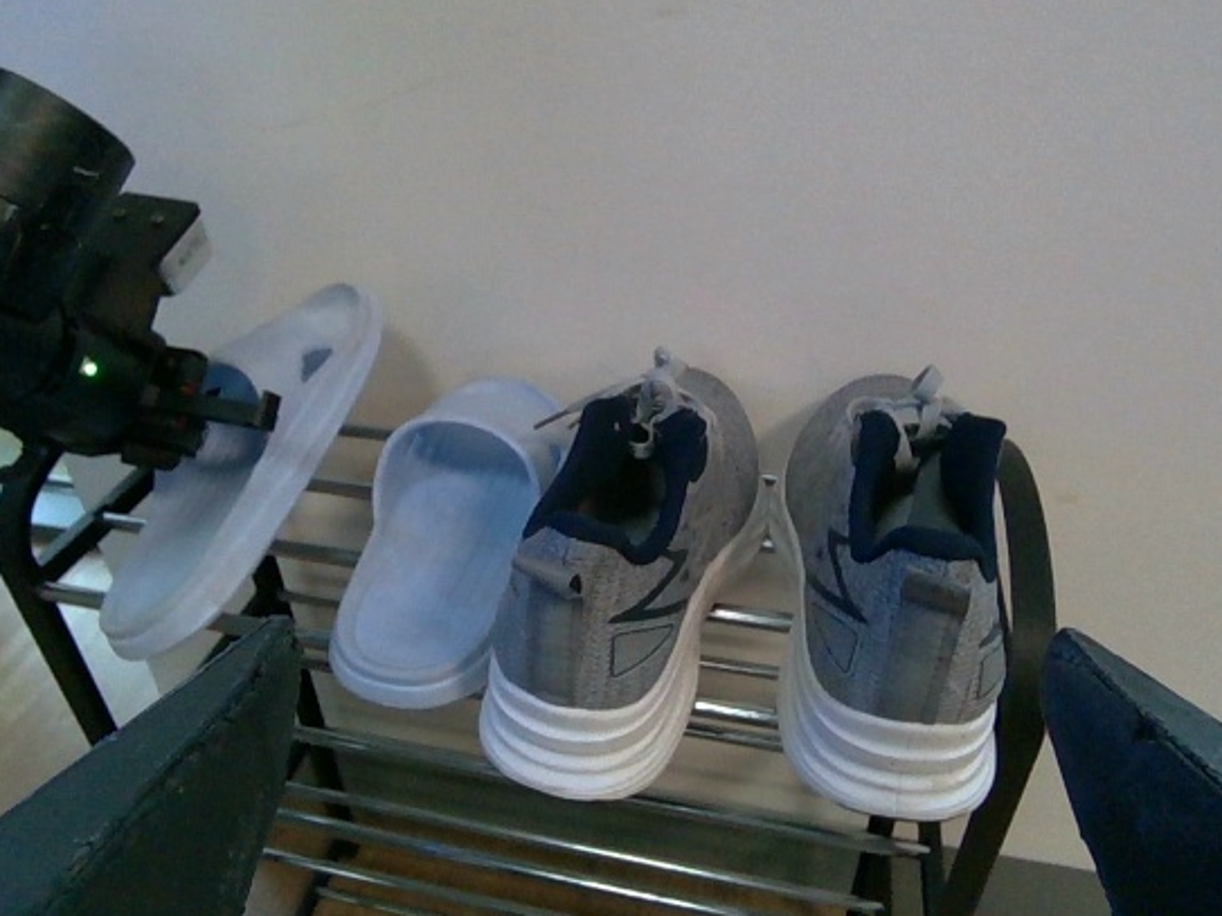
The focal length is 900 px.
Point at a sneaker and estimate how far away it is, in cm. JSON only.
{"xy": [892, 680], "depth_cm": 30.5}
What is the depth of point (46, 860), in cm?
6.3
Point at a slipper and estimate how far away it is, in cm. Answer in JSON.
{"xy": [311, 343], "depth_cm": 45.9}
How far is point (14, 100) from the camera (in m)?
0.297
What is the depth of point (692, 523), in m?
0.362
